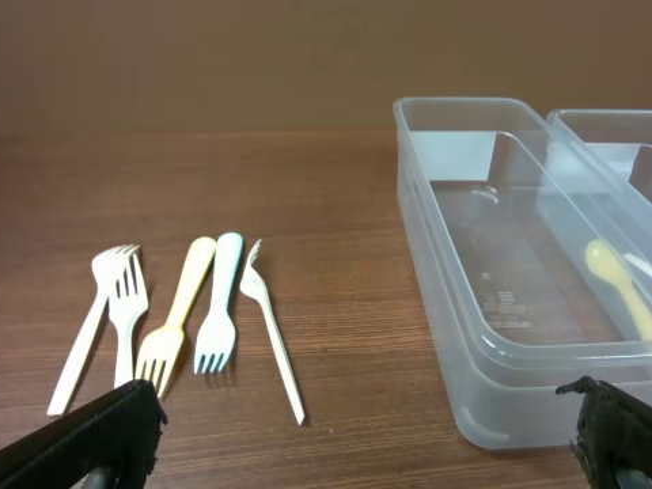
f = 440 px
(1) Is it the container located at (526, 228) or the white plastic fork located at (254, 290) that is farther from the gripper's fingertips?
Solution: The container
(2) Is the yellow spoon located at (605, 264) to the right of the white plastic fork located at (254, 290) or to the left of it, in the image?
Solution: Right
